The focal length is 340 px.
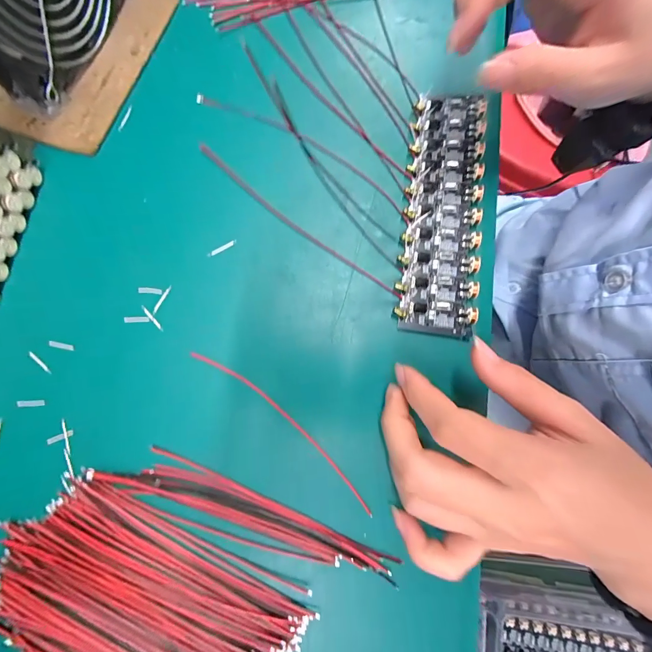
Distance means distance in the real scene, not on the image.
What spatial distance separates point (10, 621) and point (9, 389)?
4.33 inches

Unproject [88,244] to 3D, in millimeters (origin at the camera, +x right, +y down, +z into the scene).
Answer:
(-147, -51, 211)

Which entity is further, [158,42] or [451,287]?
[158,42]

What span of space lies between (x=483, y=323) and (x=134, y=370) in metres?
0.199

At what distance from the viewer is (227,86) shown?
235 mm

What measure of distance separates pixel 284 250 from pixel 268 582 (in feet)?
0.581

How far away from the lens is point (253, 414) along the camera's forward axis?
0.619ft

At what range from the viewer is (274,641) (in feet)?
0.517

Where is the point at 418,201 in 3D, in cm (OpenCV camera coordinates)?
(5.8, -7.8, 21.4)

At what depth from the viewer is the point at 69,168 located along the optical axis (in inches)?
8.62

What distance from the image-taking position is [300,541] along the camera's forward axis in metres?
0.172

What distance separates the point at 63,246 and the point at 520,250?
0.361 meters

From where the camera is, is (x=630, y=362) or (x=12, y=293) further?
(x=12, y=293)

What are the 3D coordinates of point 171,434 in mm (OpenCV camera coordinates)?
(-83, 58, 184)

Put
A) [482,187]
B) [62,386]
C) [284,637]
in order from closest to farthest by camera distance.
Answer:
[284,637]
[62,386]
[482,187]

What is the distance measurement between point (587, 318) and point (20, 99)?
382mm

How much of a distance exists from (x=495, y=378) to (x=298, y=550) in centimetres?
12.9

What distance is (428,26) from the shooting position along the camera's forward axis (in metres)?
0.250

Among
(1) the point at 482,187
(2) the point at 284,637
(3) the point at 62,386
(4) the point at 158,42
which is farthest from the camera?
(4) the point at 158,42

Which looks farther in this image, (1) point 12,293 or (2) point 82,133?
(2) point 82,133

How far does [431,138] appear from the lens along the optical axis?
223 mm

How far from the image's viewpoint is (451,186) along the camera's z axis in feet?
0.701

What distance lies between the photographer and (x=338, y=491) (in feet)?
0.583
